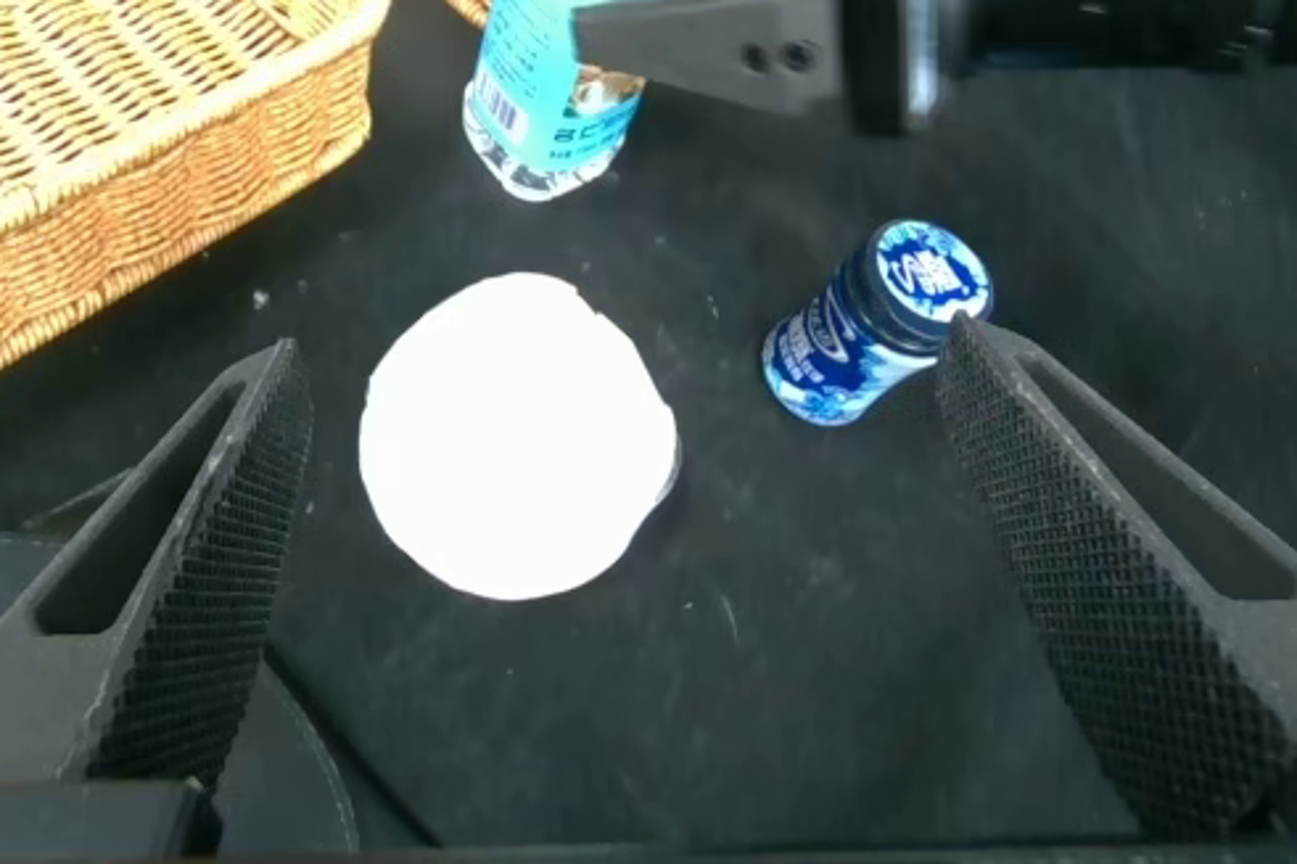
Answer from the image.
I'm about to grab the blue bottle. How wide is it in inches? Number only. 1.7
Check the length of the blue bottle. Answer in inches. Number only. 3.5
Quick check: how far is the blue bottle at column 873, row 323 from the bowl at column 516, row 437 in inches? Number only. 4.9
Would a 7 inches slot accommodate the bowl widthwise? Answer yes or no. Yes.
